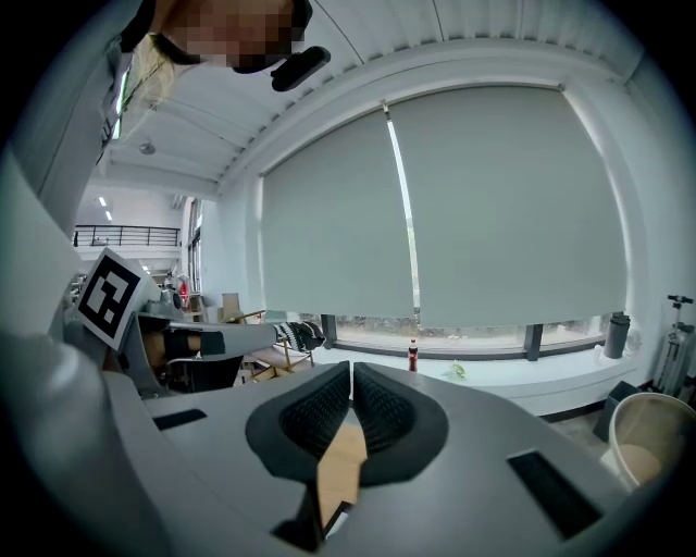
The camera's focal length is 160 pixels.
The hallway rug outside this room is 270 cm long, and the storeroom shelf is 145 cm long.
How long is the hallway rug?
270 cm
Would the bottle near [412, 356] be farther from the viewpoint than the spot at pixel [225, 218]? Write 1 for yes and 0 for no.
0
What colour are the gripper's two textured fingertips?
Black
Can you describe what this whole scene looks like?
A fisheye view looks past a grey gripper with dark fingers into a bright, white-walled room. A wide window with pale blinds fills much of the background, with a ledge beneath it. Chairs, a railing and a square black-and-white marker are on the left, while a tripod and a round bin-like container are on the right.
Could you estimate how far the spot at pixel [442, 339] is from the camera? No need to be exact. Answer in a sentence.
The distance between the camera and the spot at pixel [442, 339] comes out to 1.2 m.
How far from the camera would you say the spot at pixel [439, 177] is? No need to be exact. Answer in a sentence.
The spot at pixel [439, 177] appears at a camera distance of 1.0 m.
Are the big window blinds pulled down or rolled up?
They are pulled down over most of the window.
